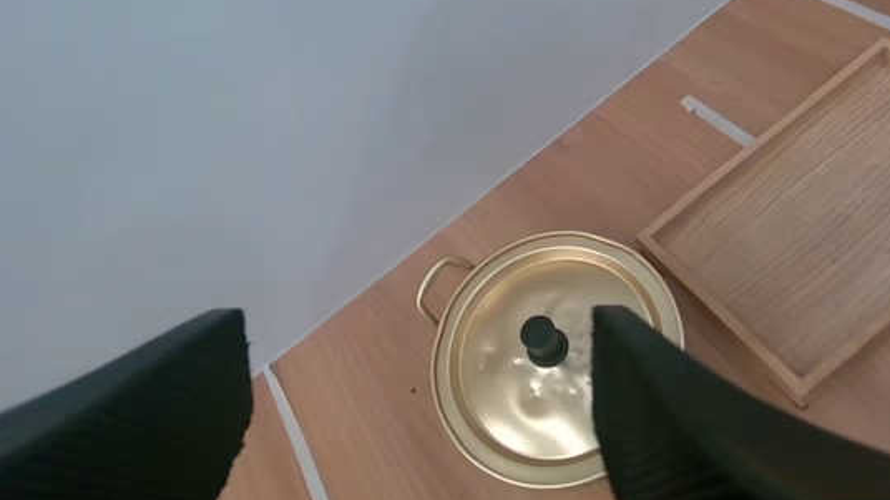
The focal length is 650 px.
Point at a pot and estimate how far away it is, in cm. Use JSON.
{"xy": [512, 352], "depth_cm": 42.3}
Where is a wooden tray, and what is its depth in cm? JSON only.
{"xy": [839, 220], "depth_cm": 46.0}
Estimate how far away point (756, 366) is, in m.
0.433
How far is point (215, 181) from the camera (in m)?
0.450
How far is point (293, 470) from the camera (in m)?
0.518
